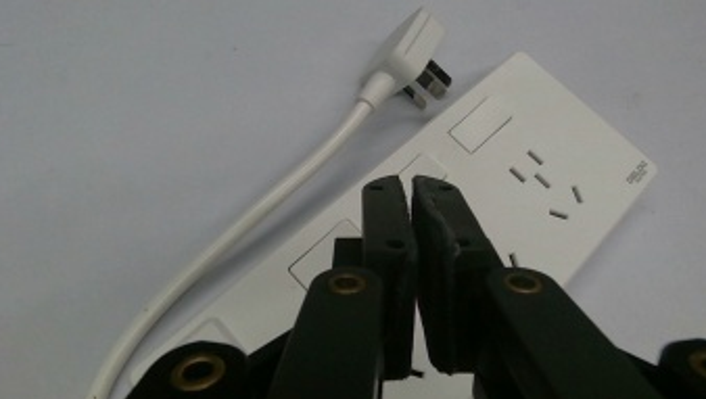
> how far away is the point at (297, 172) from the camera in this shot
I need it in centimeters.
18.7
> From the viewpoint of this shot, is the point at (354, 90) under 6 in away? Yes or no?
no
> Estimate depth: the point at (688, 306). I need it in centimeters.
19.8
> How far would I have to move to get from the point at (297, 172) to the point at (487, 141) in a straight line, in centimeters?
8.2
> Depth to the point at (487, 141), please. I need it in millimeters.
194
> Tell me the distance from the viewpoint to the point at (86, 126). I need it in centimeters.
20.9
